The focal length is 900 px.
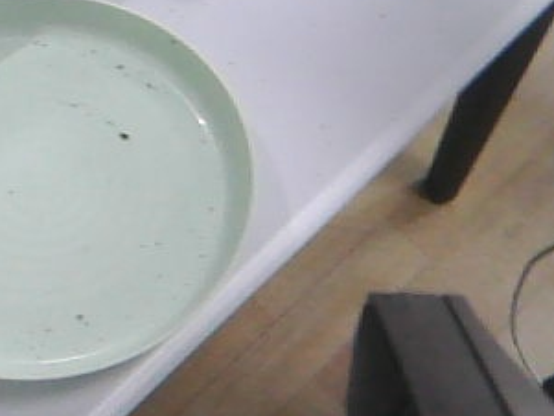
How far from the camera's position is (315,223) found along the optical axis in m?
0.41

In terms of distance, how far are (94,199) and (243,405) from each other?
0.80m

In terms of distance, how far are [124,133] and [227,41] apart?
0.08m

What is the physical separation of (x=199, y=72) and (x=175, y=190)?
5.8cm

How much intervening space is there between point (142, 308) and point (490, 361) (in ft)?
0.90

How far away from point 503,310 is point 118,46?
94.7 cm

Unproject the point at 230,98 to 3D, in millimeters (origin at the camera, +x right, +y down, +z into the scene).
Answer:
(-20, -49, 400)

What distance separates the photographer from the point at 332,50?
449 mm

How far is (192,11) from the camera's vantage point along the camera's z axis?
0.45m

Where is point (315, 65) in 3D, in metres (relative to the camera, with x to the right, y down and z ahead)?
(0.019, -0.070, 0.443)

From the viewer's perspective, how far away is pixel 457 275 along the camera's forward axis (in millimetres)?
1275

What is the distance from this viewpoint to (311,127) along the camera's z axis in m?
0.42

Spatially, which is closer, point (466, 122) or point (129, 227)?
point (129, 227)

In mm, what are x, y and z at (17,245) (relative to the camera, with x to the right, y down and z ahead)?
(-107, 16, 367)

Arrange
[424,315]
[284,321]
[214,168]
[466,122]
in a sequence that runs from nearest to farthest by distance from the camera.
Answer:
[424,315]
[214,168]
[466,122]
[284,321]

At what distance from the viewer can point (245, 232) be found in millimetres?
368

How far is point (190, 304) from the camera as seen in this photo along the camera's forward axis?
36.3cm

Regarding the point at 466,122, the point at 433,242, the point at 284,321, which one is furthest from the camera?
the point at 433,242

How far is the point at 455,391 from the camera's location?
3.80 inches

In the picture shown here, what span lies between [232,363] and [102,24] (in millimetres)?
800

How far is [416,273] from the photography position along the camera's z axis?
1.26 metres

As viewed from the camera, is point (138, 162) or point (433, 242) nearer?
point (138, 162)
